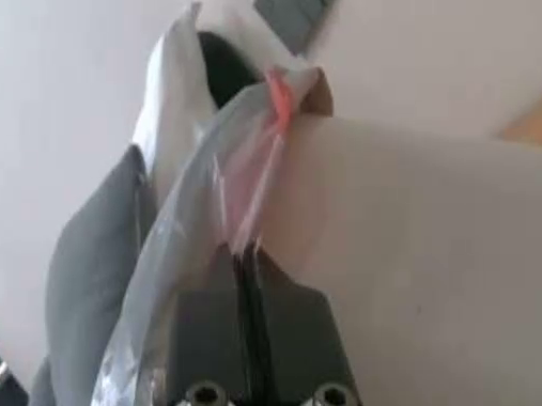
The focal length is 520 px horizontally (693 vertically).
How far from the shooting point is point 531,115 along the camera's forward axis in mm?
620

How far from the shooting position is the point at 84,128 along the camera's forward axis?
1.17 meters

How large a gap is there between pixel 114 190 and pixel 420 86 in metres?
0.42

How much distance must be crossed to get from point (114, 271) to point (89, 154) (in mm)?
589

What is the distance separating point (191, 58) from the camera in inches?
30.29

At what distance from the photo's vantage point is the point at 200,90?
786 mm

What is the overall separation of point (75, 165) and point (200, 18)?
60.8cm

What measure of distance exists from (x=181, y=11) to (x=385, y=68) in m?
0.33

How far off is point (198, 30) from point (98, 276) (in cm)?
34.3

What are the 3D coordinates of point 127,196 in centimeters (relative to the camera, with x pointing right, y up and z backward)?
(-20.4, 0.8, -71.8)

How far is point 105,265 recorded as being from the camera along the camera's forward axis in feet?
2.27

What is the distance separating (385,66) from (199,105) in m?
0.27

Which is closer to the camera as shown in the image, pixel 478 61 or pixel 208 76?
pixel 478 61

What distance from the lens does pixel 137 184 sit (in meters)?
0.73

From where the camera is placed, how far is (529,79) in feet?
2.06

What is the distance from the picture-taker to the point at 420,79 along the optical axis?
0.70 m

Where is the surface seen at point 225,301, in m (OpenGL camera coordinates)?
(-0.011, -0.018, -0.124)

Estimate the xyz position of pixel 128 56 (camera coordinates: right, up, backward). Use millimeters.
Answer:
(-268, 207, -964)

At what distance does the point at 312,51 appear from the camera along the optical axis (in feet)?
2.49
